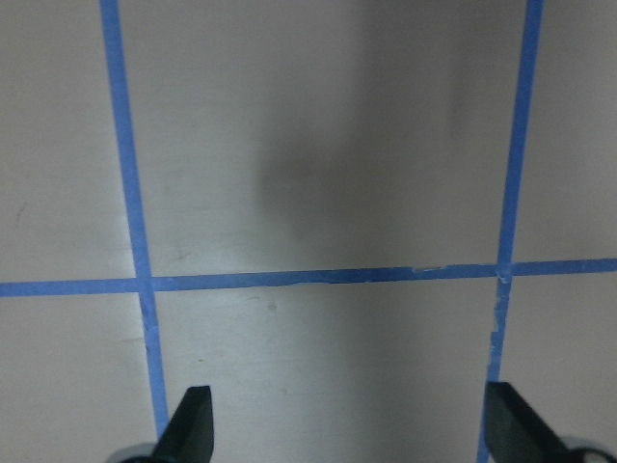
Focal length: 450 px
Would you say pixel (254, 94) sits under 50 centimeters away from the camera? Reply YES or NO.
YES.
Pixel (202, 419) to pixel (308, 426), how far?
221 millimeters.
